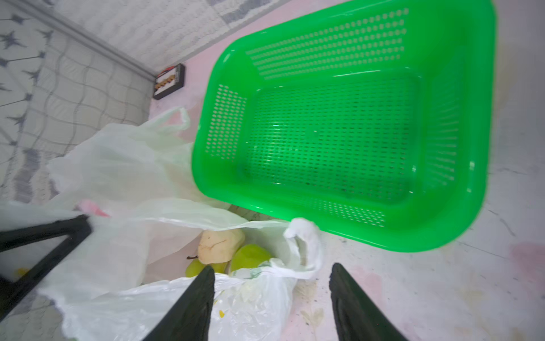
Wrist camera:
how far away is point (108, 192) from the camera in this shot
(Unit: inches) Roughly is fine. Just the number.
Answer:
11
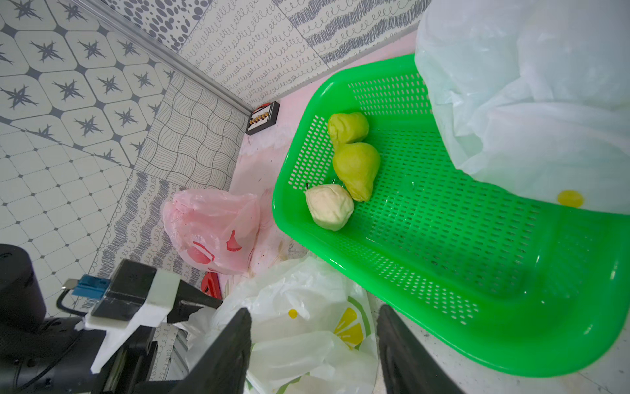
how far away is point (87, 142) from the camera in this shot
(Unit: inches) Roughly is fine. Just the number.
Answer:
21
